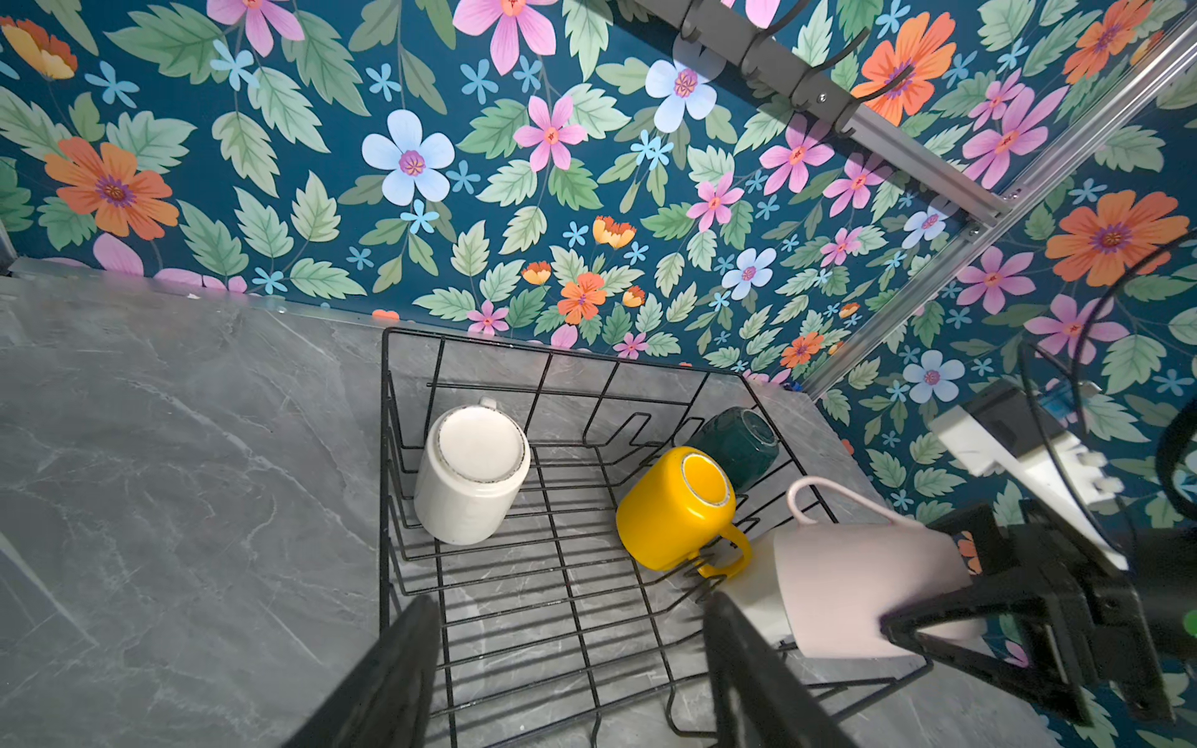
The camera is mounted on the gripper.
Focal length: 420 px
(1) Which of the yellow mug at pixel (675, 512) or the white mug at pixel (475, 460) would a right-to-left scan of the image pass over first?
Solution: the yellow mug
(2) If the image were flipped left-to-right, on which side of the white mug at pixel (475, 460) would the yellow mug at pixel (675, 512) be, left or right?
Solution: left
